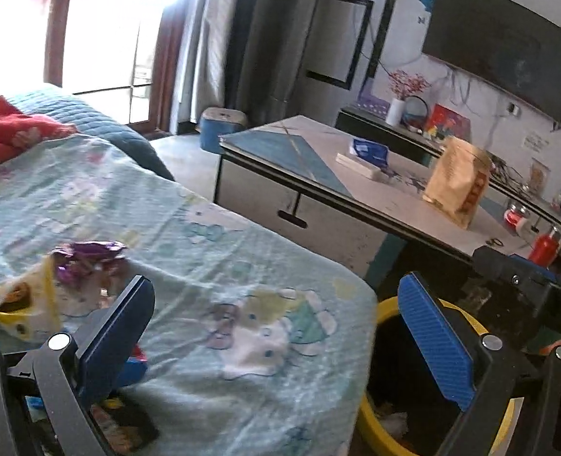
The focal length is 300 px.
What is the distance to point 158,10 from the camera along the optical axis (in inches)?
57.62

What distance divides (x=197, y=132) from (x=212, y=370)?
2.149 m

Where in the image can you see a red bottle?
(546,247)

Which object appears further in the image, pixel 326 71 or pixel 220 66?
pixel 326 71

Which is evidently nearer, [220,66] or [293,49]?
[220,66]

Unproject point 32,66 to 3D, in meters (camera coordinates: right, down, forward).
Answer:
(-1.305, -0.805, 0.991)

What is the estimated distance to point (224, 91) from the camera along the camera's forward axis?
199.3 cm

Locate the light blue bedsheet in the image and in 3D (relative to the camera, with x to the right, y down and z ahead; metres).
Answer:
[224,259], at (-0.059, 0.034, 0.317)

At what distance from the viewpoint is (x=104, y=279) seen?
245 millimetres

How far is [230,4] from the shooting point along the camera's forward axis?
4.811 ft

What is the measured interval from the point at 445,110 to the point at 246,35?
162.0 centimetres

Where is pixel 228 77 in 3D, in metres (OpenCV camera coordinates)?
(-0.376, -1.077, 1.945)

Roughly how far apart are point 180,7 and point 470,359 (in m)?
2.192

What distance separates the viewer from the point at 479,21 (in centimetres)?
143.5

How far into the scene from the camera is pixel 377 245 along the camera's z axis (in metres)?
0.874

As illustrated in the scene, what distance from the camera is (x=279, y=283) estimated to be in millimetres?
310

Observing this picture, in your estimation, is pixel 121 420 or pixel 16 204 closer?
pixel 121 420

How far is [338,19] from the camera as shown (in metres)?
2.038

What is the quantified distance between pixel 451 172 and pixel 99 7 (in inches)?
76.47
